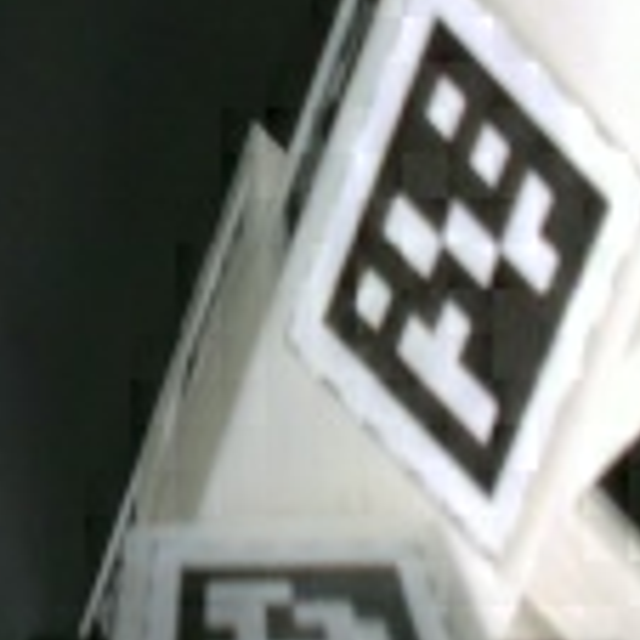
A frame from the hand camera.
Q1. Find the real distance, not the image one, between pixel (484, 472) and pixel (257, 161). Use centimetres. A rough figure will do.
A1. 9

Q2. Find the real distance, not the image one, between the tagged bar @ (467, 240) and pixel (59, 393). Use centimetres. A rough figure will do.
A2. 13

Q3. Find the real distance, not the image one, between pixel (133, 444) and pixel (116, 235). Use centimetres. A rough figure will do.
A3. 3

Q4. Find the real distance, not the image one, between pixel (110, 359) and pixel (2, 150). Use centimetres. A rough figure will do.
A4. 4

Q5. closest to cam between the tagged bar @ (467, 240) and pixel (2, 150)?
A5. tagged bar @ (467, 240)

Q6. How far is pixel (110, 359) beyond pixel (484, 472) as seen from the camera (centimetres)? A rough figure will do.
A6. 10

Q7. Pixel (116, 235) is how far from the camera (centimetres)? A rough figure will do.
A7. 20

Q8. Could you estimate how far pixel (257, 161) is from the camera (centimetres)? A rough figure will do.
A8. 19

